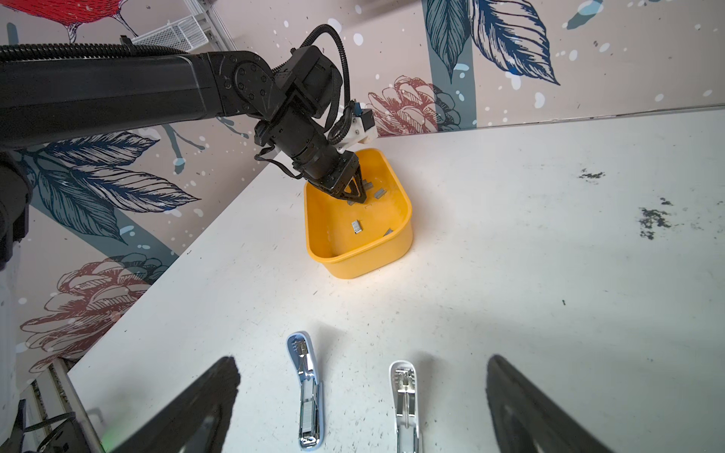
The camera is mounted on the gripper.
### The staples at <355, 226> is staying where it is; to get the white stapler at <404, 400> there, must it go farther from the camera or closer to it? Return JSON.
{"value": "farther"}

### In the image, is the staples at <355, 226> down or up with respect to the white stapler at <404, 400>? Return JSON.
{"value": "up"}

### What direction should the gripper shift laterally to get farther from the yellow tray at <369, 256>? Return JSON.
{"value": "left"}

### The blue stapler at <305, 392> remains still. In the picture, must the yellow tray at <369, 256> travel down or up to get to it? Return JSON.
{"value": "down"}

### Which side of the jaws is the blue stapler at <305, 392> on in the picture, left or right? Return JSON.
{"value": "left"}

### As pictured, are the gripper fingers to the left or the right of the white stapler at <404, 400>? Return JSON.
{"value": "left"}

### To be at the blue stapler at <305, 392>, must the staples at <355, 226> go farther from the camera or closer to it? Return JSON.
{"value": "closer"}

